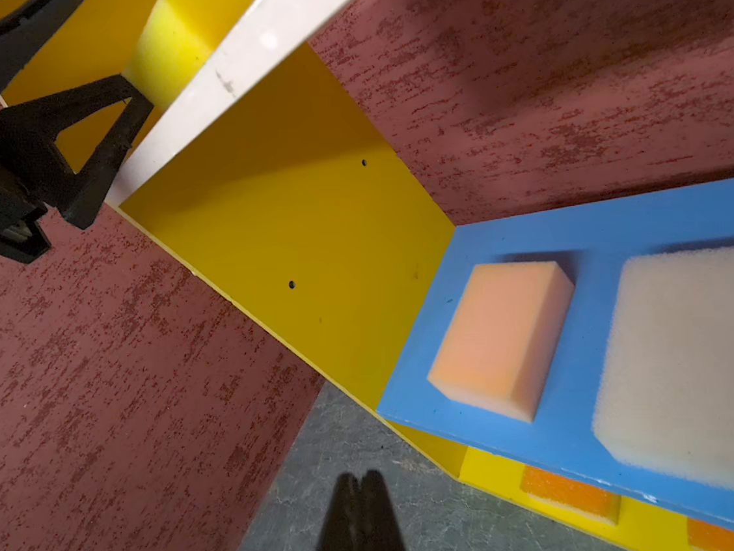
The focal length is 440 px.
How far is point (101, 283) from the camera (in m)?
0.601
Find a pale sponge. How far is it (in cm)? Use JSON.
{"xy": [696, 367], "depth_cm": 20.9}
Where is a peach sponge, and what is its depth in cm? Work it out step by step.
Location: (502, 338)
Edges: (454, 315), (556, 347)
Apparent size = √((556 − 454)² + (347 − 315)²) = 107 px
Real size ≈ 7.4 cm
Depth = focal length × real size ÷ apparent size = 440 × 7.4 ÷ 107 = 30.4 cm
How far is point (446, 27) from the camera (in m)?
0.439
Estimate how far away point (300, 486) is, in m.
0.609
